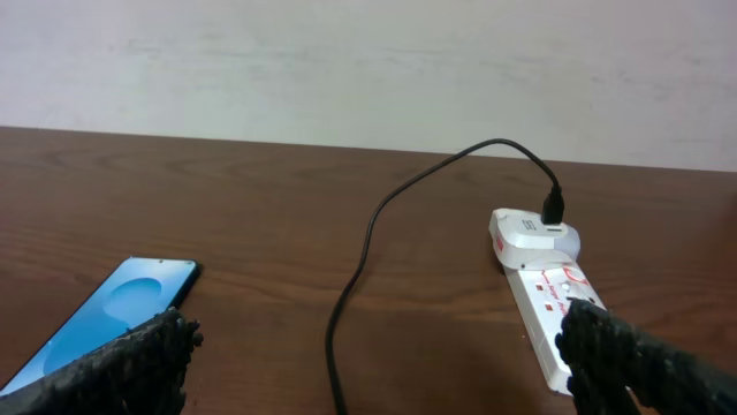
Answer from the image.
Prompt: What distance is pixel (650, 247) from the camera at (mm)? A rough figure will do. Don't use digits.
Response: four hundred six millimetres

Prompt: What depth does the camera see pixel (341, 209) at (mm)? A rough figure will do. Don't use digits.
Response: four hundred fifty-seven millimetres

Prompt: I'd like the distance from the camera to pixel (690, 203). Measure in mm. A rough figure will do. Don't use digits.
Response: four hundred ninety millimetres

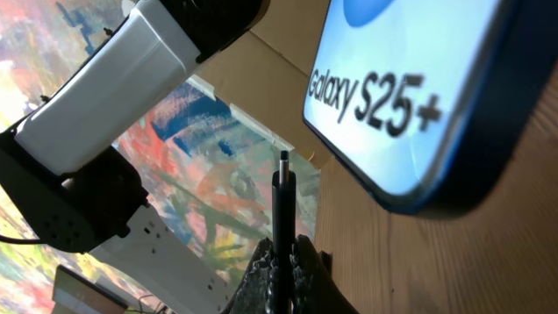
Prompt: What distance is pixel (138, 282) from the camera at (mm)? A rough figure will do. Don't use digits.
Response: three hundred five millimetres

Prompt: What depth does the camera see pixel (99, 64) at (mm)? A rough figure will do. Don't use digits.
Response: two hundred five millimetres

Prompt: I'd like the distance from the camera to pixel (223, 106). Measure in mm. A rough figure will do. Don't use digits.
Response: eight hundred sixty-seven millimetres

